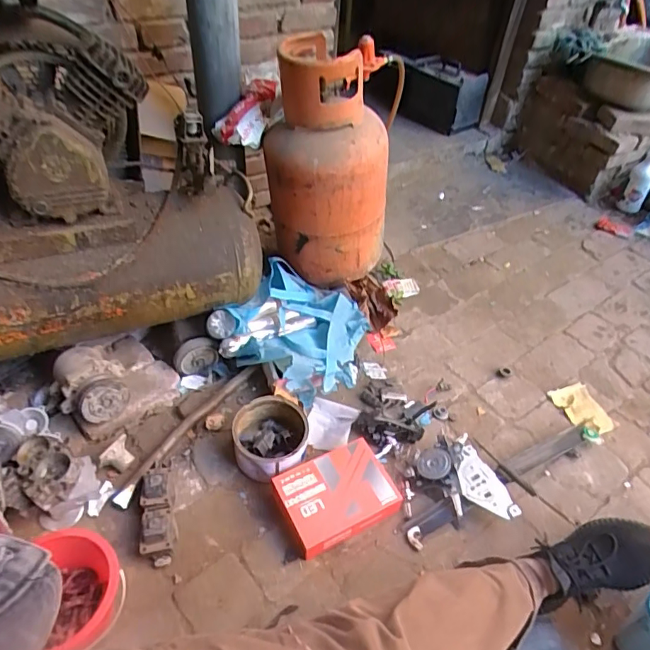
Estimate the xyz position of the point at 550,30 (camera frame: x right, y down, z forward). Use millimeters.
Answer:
(892, -1164, 1937)

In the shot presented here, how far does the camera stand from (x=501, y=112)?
84.07 inches

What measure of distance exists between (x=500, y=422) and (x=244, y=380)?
0.601 meters

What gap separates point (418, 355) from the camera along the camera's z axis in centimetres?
127.2

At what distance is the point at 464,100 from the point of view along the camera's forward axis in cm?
209.4

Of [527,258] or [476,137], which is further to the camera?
[476,137]

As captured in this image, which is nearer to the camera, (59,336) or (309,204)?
(59,336)

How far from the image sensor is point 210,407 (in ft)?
3.579

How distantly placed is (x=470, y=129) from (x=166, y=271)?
1660 millimetres

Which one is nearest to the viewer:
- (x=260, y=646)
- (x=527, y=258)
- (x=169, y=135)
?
(x=260, y=646)

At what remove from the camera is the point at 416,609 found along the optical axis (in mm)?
639

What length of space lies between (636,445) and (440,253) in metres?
0.797

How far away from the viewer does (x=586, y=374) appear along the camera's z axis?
1.258 meters

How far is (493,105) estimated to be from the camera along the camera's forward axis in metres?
2.108

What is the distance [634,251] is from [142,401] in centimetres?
162.1

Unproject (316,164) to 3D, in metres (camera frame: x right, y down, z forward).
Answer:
(-0.019, -0.371, 1.132)

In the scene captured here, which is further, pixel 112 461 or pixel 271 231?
pixel 271 231

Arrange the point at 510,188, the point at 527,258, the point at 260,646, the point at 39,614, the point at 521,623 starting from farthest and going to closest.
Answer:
1. the point at 510,188
2. the point at 527,258
3. the point at 521,623
4. the point at 260,646
5. the point at 39,614

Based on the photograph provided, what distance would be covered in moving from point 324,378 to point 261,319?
212 millimetres

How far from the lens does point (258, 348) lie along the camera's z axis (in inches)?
42.41

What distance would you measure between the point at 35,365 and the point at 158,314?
0.364 m

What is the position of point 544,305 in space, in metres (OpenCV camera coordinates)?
(0.649, -0.057, 1.445)

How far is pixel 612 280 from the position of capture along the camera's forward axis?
5.113ft
